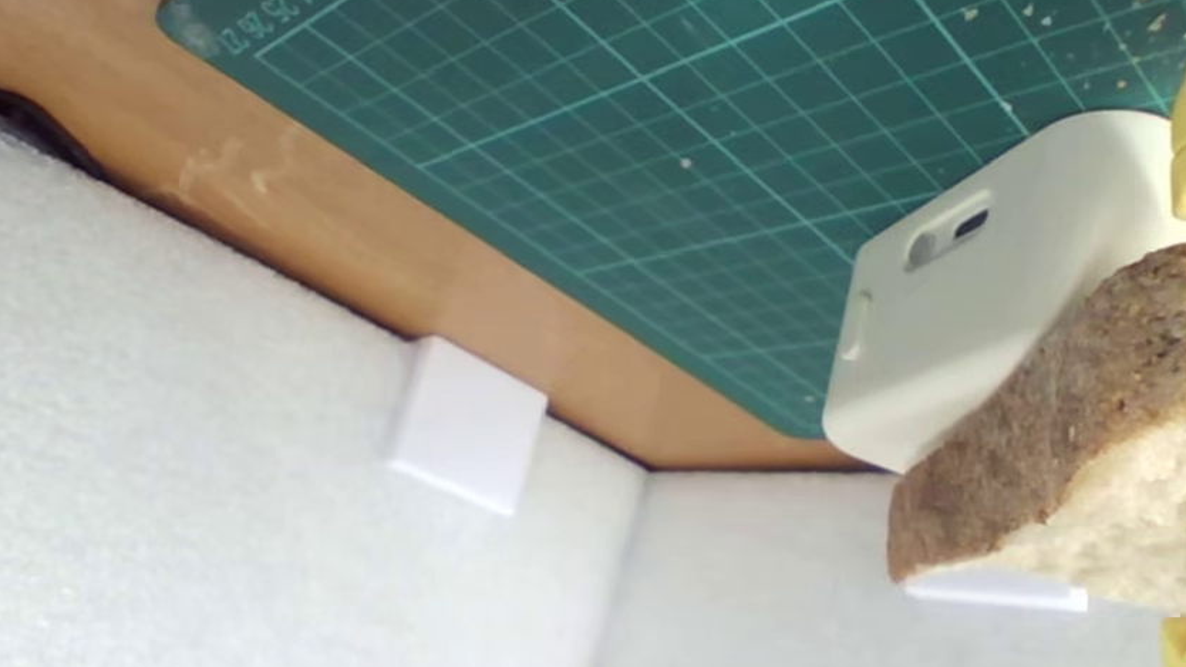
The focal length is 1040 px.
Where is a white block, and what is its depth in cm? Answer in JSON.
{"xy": [467, 431], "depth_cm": 50.3}
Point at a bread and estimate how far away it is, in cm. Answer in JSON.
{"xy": [1149, 427], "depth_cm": 17.2}
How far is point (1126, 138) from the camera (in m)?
0.230
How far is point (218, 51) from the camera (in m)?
0.309
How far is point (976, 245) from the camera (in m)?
0.256
